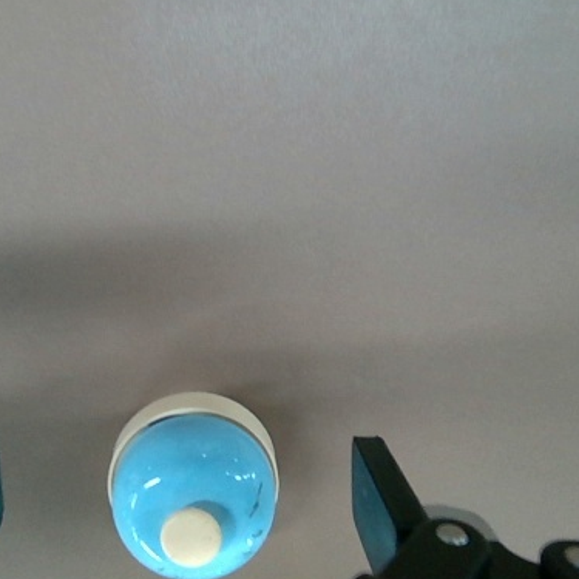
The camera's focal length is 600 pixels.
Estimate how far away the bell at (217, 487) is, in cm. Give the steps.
Real size ≈ 5.8 cm
Edges: (108, 487), (277, 487)
Apparent size = 277 - 108 = 169 px
Depth = focal length × real size / apparent size = 600 × 5.8 / 169 = 20.6 cm
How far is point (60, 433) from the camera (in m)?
0.23
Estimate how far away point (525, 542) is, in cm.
23.8
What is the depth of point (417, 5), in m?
0.20
